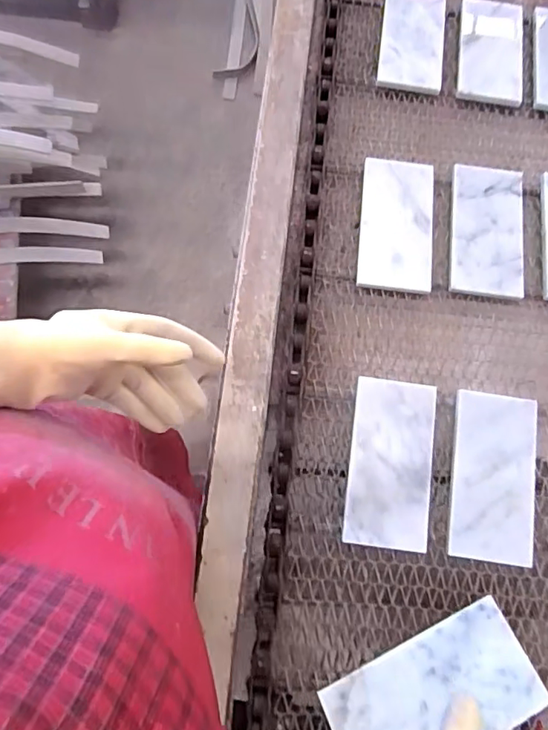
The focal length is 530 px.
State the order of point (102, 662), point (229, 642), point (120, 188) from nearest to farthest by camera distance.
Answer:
1. point (102, 662)
2. point (229, 642)
3. point (120, 188)

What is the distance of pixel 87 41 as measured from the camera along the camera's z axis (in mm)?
1720

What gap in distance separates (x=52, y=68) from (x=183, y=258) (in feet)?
2.401

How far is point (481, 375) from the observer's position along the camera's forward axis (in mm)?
562

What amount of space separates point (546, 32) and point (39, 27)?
176.0 centimetres

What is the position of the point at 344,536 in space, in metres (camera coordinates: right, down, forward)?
(0.068, 0.158, 0.511)

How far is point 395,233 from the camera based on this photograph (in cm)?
56.4

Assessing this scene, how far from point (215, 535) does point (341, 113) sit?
0.508 m

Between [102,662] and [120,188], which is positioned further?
[120,188]

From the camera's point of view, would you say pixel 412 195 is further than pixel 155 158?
No

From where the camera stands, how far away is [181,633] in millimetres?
280

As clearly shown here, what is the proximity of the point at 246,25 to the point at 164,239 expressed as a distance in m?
0.872

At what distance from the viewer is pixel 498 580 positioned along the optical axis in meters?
0.522

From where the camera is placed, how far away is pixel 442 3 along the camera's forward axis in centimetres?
66.7

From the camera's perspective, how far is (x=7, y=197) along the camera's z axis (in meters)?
1.217

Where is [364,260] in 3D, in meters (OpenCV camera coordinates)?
(0.099, -0.117, 0.558)

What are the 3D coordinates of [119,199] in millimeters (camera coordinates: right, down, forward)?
(-445, -490, 1505)

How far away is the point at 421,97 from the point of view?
64.5 cm

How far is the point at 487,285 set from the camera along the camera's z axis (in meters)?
0.560

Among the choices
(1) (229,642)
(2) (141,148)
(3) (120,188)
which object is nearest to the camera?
(1) (229,642)

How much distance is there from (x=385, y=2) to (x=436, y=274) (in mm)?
387

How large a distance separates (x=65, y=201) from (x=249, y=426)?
1.210 meters

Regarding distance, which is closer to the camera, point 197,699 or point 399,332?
point 197,699
